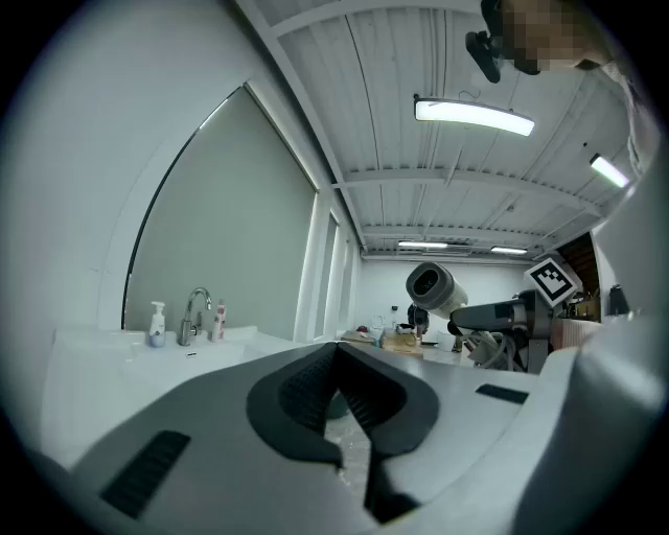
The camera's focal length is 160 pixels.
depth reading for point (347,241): 11 feet
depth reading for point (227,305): 3 feet
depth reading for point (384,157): 6 feet
